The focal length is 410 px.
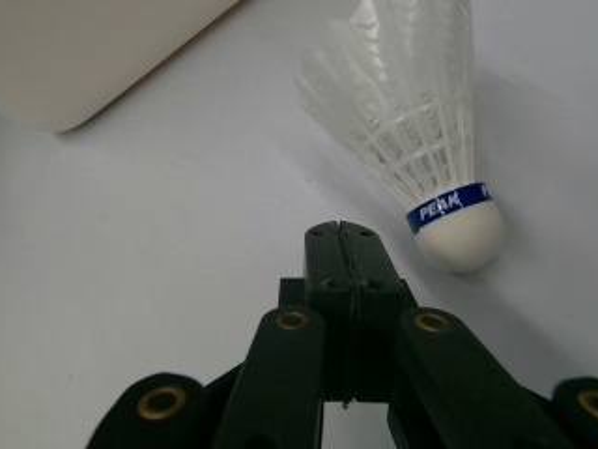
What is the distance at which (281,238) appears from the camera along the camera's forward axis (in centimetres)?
15.9

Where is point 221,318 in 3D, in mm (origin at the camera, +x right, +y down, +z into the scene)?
(-29, 35, 152)

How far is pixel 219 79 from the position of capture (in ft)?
0.70

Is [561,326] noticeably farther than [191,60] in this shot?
No

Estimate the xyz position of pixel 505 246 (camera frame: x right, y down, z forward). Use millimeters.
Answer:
(66, 7, 130)

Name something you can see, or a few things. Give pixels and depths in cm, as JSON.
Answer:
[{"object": "shuttlecock", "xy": [425, 141], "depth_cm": 10.5}]

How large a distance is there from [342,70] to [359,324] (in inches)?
3.48

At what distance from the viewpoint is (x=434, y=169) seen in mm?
101

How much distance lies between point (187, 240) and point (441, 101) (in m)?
0.12

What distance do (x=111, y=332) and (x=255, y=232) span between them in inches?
2.85

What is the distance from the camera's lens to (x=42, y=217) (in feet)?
0.69

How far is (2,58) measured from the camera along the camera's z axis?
0.18 meters

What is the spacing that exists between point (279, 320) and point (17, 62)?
0.635 ft

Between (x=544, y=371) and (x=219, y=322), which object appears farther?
(x=219, y=322)

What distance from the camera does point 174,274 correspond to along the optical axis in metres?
0.17

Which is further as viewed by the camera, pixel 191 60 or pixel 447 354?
pixel 191 60

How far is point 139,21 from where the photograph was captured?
0.660ft

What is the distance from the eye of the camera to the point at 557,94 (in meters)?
0.15
